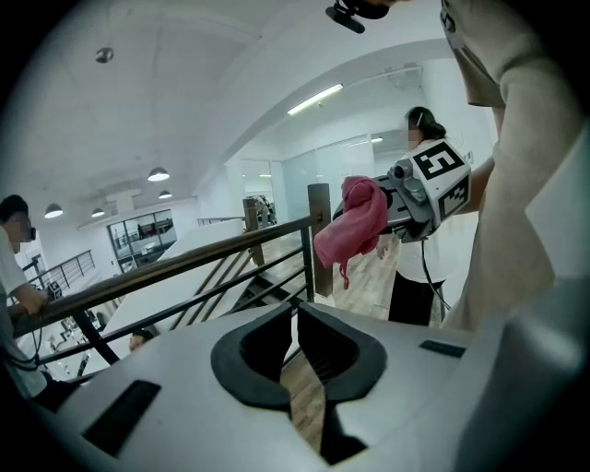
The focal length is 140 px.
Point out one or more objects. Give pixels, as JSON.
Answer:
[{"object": "dark handrail", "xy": [185, 262]}]

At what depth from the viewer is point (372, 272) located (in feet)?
6.687

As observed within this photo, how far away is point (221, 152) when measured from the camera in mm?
2311

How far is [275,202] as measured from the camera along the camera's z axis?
4171 millimetres

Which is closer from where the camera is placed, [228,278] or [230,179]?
[228,278]

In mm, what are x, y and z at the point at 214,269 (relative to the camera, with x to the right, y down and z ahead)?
(-1378, 575, 2076)

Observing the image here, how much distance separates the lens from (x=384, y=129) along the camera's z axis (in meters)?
2.067

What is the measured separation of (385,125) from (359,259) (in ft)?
8.870

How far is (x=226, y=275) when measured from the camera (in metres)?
2.215

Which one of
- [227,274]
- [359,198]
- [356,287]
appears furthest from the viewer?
[227,274]

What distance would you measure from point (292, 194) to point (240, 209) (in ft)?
5.509

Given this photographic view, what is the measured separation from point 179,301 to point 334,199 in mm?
3787

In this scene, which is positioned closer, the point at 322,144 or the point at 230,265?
the point at 230,265

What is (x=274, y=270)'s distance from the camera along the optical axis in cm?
255.1

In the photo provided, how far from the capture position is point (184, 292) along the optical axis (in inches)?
70.48

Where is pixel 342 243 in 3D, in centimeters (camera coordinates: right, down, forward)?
(5.7, 1.1, 17.2)

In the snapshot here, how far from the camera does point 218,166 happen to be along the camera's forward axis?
8.961 ft

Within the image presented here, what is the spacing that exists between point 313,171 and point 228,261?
2966mm
